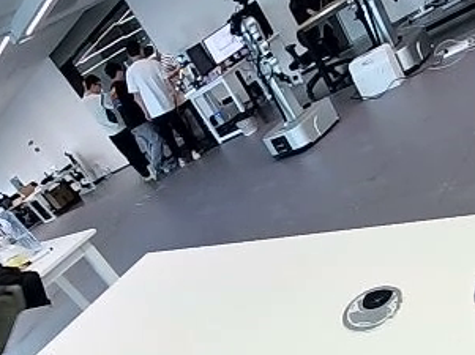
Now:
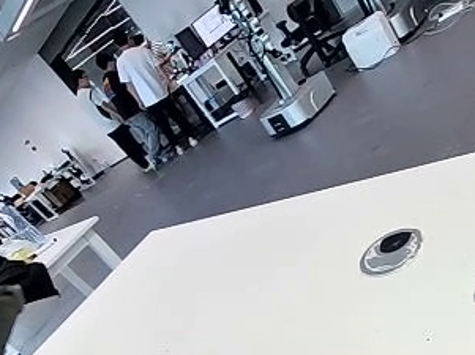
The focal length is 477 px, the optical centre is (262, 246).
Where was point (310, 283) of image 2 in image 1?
[296, 331]
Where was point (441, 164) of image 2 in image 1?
[428, 225]
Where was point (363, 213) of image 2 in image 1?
[350, 264]
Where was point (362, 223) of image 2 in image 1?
[347, 274]
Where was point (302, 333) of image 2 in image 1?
out of view
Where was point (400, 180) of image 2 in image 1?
[389, 236]
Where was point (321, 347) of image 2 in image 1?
out of view
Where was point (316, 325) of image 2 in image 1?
out of view
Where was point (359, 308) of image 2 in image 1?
out of view
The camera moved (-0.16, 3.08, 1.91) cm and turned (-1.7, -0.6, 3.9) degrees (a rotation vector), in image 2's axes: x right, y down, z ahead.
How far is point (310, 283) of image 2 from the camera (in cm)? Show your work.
Match in image 1: (296, 331)
Lens distortion: small
With the camera's turn undone = (296, 331) rotated by (1.7, 0.6, -3.9) degrees = (306, 314)
Parallax in y = 314 - 283 = 31 px
Pixels from centre = 314 - 246 = 68 px
Depth = (focal length × move down - pixels from centre × move ahead) / parallax = (477 × 3.08 - 68 × 1.91) / 31 = (1469.16 - 129.88) / 31 = 1339.28 / 31 = 43.2 cm
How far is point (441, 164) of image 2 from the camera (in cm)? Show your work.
Match in image 1: (428, 225)
Lens distortion: small
With the camera's turn undone = (428, 225) rotated by (1.7, 0.6, -3.9) degrees = (432, 199)
Parallax in y = 199 - 164 = 35 px
Pixels from centre = 199 - 246 = -47 px
Depth = (focal length × move down - pixels from centre × move ahead) / parallax = (477 × 3.08 - (-47) × 1.91) / 35 = (1469.16 - (-89.77)) / 35 = 1558.93 / 35 = 44.5 cm
